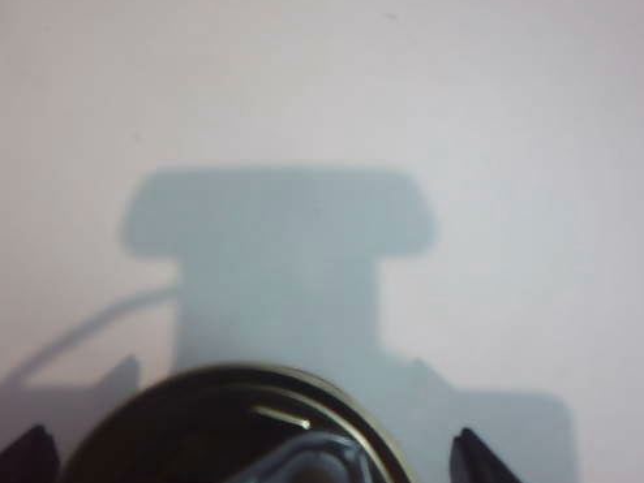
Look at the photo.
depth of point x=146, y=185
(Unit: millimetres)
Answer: about 171 millimetres
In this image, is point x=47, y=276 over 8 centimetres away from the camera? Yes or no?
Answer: yes
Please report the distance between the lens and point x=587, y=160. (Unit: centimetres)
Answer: about 17.0 centimetres
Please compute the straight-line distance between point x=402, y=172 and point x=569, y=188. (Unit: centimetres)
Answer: about 4.7 centimetres
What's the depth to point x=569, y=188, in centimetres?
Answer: about 16.9 centimetres
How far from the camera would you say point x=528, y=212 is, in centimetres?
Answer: about 16.7 centimetres
